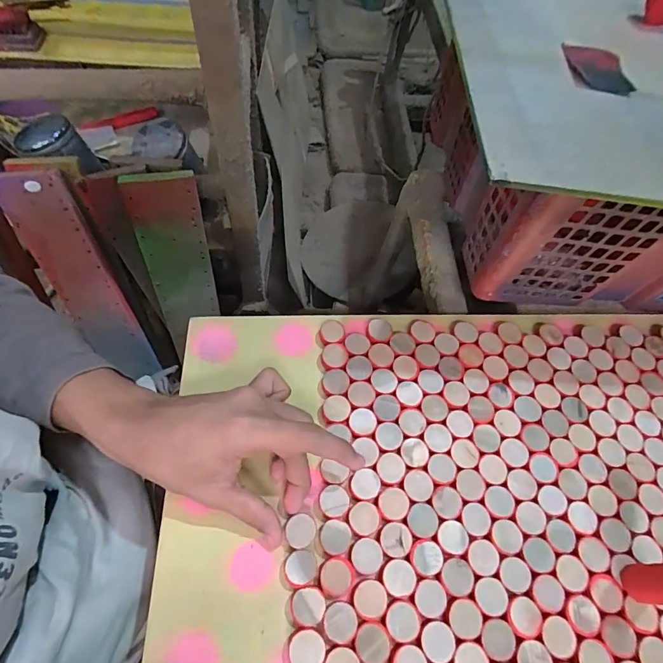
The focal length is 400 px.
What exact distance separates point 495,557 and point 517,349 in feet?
0.551

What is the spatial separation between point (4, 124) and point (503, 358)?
124.8cm

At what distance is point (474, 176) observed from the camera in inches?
15.54

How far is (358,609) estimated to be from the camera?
0.256m

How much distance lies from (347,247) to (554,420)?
2.899 feet

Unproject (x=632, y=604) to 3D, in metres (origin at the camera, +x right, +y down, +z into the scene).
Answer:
(0.199, 0.181, 0.266)

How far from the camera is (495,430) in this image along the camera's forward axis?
1.042 feet

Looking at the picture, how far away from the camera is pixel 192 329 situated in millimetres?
355

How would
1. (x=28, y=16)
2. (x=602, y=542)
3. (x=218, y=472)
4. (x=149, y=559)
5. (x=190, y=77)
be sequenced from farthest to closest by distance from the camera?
(x=28, y=16) → (x=190, y=77) → (x=149, y=559) → (x=602, y=542) → (x=218, y=472)

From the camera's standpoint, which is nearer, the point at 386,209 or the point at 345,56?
the point at 386,209

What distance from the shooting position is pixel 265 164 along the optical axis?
87.5 centimetres

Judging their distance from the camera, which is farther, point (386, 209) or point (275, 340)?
point (386, 209)

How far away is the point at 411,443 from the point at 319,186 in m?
1.095

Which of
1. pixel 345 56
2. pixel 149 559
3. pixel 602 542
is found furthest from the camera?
pixel 345 56

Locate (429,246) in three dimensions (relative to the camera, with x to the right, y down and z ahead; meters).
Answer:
(0.111, -0.097, 0.455)

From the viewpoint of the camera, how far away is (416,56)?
1.537 metres

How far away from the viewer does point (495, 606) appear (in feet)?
0.859

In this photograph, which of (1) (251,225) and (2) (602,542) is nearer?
(2) (602,542)

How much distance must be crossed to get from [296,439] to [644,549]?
25.9cm

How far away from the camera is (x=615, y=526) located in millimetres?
289

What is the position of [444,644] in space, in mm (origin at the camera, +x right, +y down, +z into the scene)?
(70, 194, 250)

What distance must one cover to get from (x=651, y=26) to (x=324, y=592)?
1.707ft

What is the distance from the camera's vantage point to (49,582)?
293 millimetres
